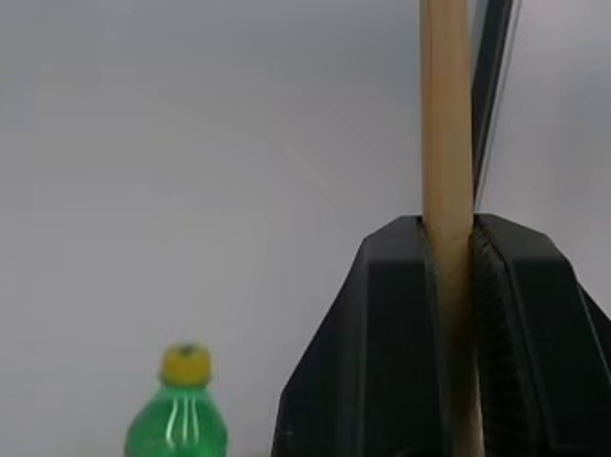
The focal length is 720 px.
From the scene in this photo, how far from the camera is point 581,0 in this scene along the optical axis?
750mm

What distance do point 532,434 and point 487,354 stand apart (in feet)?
0.06

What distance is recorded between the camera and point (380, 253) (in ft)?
0.26

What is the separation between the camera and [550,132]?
777 millimetres

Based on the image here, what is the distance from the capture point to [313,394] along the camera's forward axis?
67mm

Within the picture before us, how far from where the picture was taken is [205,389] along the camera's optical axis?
47.9cm

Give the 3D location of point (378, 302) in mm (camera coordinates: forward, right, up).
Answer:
(71, 7, -7)

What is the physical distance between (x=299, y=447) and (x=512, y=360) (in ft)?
0.07

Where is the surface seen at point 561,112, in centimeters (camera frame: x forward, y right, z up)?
(77.6, 28.5, 12.9)

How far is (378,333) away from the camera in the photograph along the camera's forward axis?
6.8cm

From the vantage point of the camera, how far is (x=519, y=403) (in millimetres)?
65

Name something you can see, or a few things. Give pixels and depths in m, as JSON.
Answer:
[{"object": "wooden chopsticks", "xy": [443, 203], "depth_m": 0.091}]

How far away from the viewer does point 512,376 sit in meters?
0.07

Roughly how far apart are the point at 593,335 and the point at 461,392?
25 millimetres
